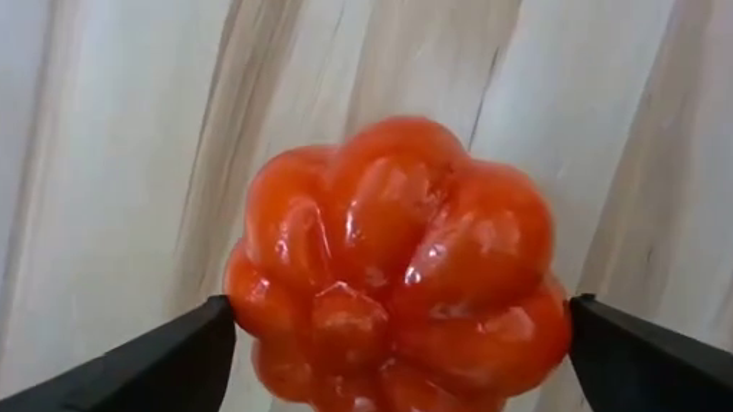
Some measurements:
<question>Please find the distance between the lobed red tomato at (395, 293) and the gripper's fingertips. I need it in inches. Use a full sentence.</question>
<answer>Measured at the fingertips, my distance to the lobed red tomato at (395, 293) is 0.8 in.</answer>
